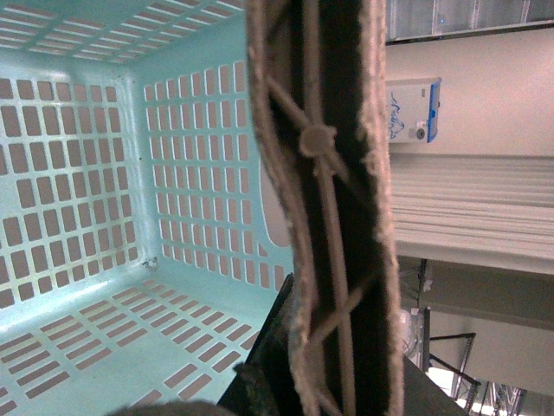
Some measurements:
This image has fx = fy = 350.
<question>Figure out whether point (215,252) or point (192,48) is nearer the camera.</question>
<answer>point (192,48)</answer>
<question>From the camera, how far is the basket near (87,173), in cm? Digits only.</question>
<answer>30.6</answer>
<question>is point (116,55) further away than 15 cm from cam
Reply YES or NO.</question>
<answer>YES</answer>
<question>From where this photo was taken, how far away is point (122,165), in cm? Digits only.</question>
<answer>32.9</answer>
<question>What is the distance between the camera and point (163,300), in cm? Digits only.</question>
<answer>32.6</answer>
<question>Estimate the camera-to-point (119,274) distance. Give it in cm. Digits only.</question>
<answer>34.4</answer>
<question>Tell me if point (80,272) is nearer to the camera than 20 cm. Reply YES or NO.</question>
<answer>NO</answer>
